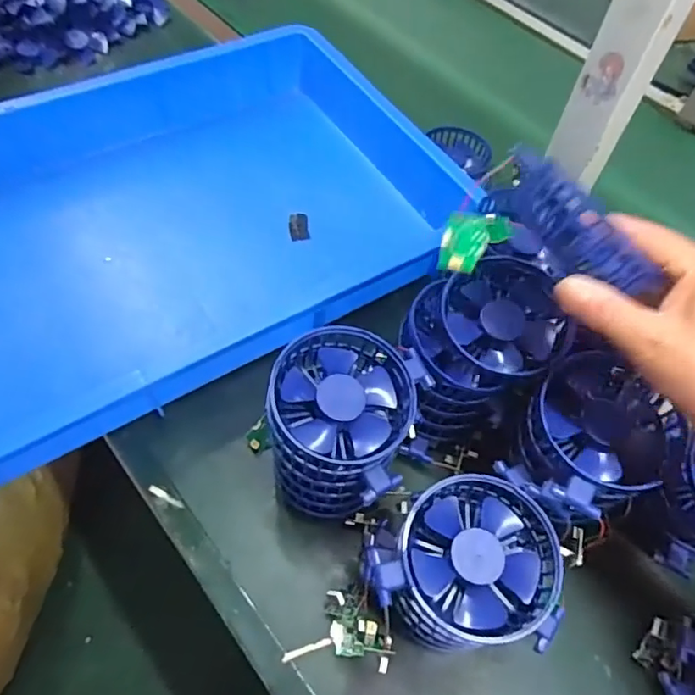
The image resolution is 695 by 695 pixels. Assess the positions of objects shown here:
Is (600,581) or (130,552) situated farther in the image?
(130,552)

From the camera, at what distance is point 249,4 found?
2.841 feet

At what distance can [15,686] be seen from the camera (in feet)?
3.005

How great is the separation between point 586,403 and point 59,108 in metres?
0.594

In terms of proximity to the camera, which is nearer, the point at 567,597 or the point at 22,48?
the point at 567,597

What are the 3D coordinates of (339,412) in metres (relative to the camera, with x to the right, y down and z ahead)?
(-0.005, 0.041, 0.338)

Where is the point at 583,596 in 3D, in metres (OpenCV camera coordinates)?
(0.184, 0.194, 0.422)

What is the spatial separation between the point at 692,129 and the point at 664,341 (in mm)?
632

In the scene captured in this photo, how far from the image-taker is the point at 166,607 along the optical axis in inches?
42.14

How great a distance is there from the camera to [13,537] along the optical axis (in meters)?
0.882

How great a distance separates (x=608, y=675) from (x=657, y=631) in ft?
0.157

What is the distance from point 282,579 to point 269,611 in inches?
0.95

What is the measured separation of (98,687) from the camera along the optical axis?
3.227ft

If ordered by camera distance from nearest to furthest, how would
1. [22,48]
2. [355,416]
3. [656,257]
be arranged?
[656,257]
[355,416]
[22,48]

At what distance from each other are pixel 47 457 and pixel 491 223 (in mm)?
385

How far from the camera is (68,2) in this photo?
71.0cm

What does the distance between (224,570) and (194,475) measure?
0.083 meters

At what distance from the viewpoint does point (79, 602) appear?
3.264 feet

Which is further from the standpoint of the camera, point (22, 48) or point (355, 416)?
point (22, 48)

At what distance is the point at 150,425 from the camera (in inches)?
18.95

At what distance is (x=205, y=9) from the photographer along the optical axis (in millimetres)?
786

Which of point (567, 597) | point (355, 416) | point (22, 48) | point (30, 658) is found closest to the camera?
point (355, 416)

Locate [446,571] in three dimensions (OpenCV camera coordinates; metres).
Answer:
(0.060, 0.137, 0.330)
